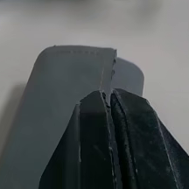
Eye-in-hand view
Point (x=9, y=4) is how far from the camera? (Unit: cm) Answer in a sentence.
The distance between the lens and point (x=9, y=4) is 26.6 centimetres.
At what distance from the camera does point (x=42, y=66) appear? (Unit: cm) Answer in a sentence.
Point (x=42, y=66) has a depth from the camera of 18.8 centimetres.
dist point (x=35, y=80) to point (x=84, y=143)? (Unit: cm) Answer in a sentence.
The segment joining point (x=35, y=80) and point (x=84, y=143) has a length of 12.0 centimetres.
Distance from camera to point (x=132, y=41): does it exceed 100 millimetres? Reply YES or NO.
YES
